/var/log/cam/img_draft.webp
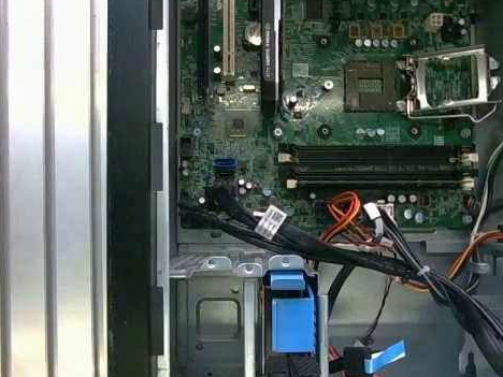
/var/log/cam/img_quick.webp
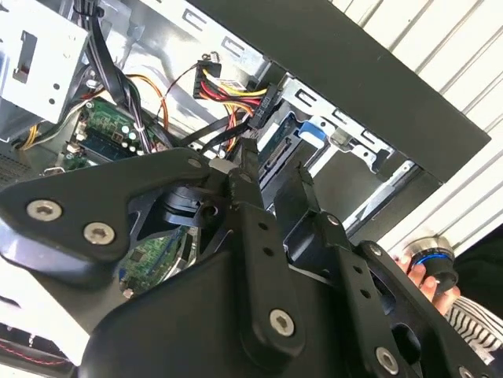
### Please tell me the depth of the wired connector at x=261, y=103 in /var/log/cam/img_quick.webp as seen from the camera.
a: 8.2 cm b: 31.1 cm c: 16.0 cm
c: 16.0 cm

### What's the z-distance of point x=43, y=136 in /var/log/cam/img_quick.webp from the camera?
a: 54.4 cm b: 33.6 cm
b: 33.6 cm

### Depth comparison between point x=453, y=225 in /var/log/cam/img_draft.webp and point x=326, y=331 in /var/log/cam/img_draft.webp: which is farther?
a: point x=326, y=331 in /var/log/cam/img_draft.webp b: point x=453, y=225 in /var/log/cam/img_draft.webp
b: point x=453, y=225 in /var/log/cam/img_draft.webp

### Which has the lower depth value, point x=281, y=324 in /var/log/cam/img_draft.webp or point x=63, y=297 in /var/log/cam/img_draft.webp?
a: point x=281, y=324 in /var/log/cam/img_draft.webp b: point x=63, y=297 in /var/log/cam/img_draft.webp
a: point x=281, y=324 in /var/log/cam/img_draft.webp

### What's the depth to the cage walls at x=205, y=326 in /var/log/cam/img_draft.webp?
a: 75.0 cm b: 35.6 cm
b: 35.6 cm

